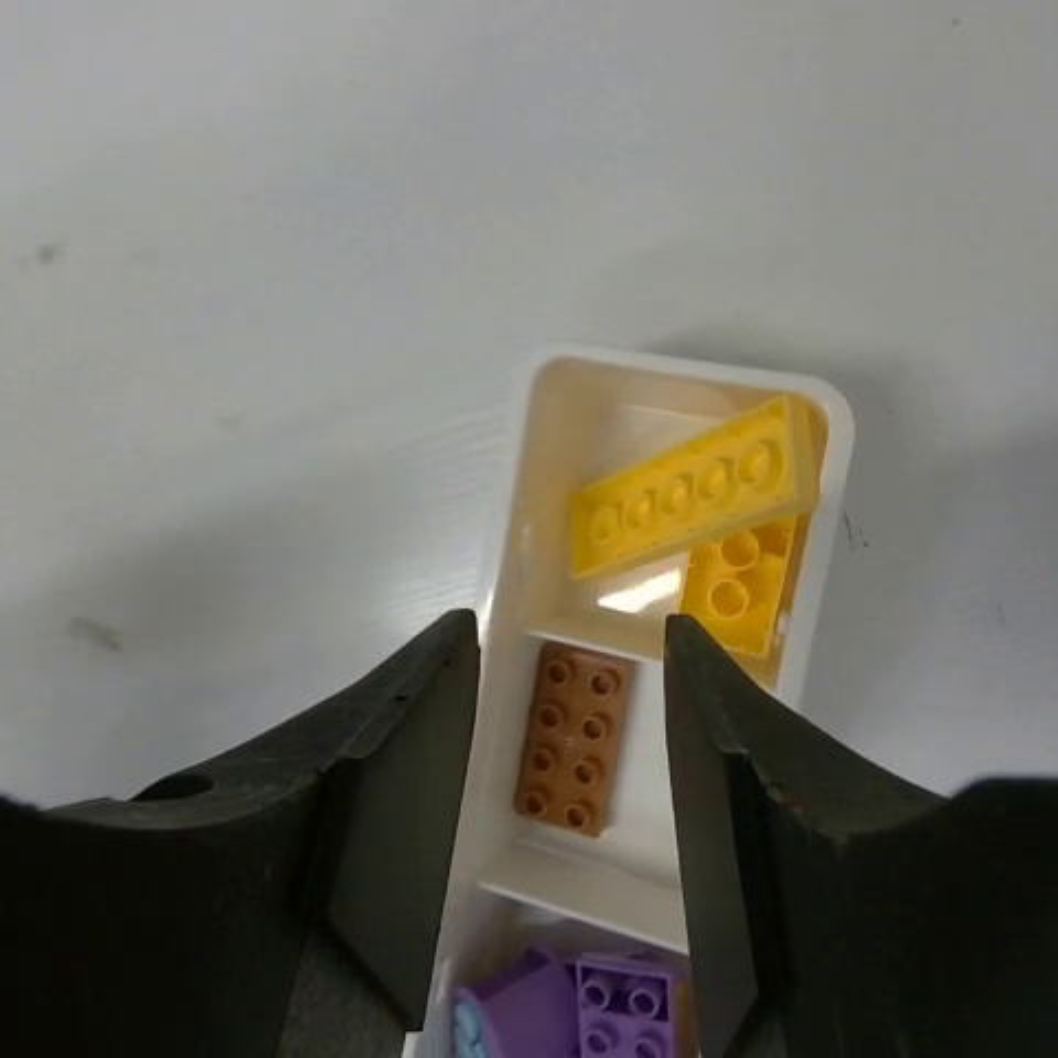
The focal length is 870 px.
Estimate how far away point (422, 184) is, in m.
0.326
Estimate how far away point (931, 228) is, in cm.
28.0
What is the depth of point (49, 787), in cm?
38.3
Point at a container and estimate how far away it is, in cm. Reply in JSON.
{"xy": [598, 408], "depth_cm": 29.6}
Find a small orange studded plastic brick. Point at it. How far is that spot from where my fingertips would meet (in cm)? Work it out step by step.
Where the fingertips would meet: at (567, 634), depth ≈ 14.9 cm
Small orange studded plastic brick: at (585, 684), depth ≈ 30.3 cm
Forward = object depth - fingertip depth = 30.3 - 14.9 = 15.4 cm
Right of the fingertips ≈ 0.0 cm
Down from the fingertips ≈ 3.7 cm
Straight-line distance = sqrt(forward^2 + right^2 + down^2) = sqrt(15.4^2 + 0.0^2 + 3.7^2) = 15.8 cm
